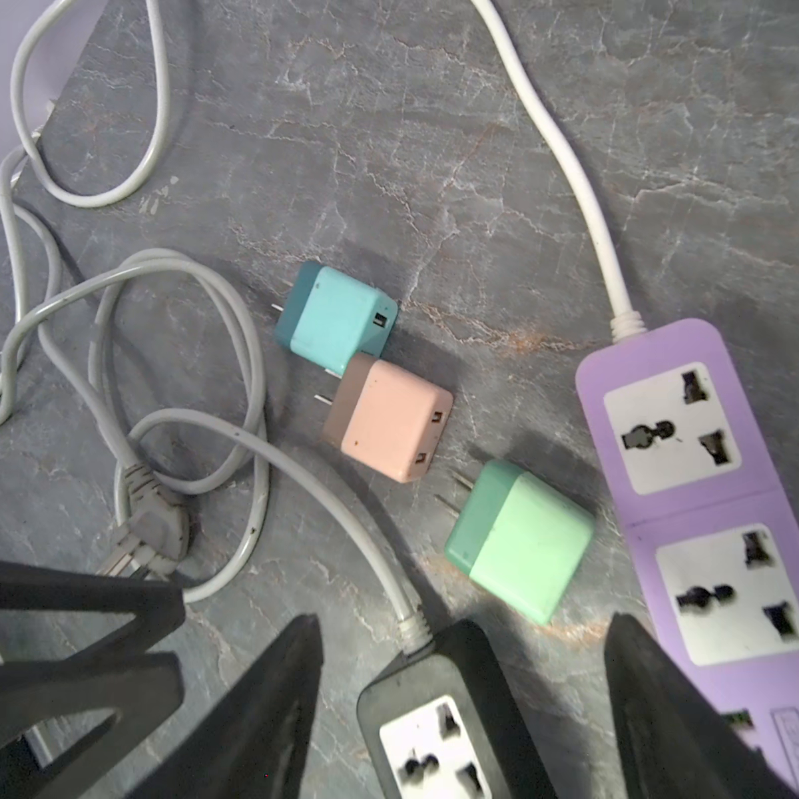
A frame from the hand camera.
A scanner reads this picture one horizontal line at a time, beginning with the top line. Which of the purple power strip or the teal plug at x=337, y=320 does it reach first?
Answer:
the teal plug
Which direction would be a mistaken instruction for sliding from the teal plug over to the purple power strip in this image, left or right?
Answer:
left
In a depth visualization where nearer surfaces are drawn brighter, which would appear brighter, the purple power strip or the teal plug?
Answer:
the purple power strip
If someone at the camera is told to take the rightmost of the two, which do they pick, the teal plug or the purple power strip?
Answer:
the purple power strip
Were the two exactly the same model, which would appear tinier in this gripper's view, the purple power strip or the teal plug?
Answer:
the teal plug
